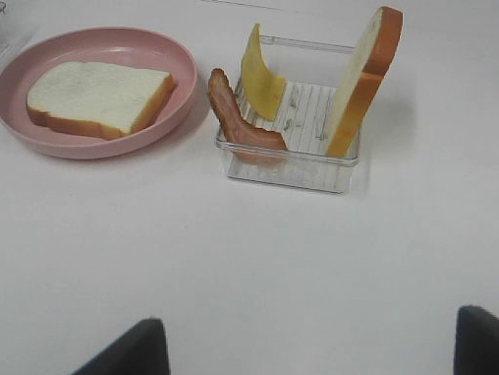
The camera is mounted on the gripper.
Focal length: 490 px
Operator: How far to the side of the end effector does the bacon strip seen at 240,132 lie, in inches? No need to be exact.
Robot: My estimate is 2 inches to the left.
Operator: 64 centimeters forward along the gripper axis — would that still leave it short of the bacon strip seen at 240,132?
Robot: nope
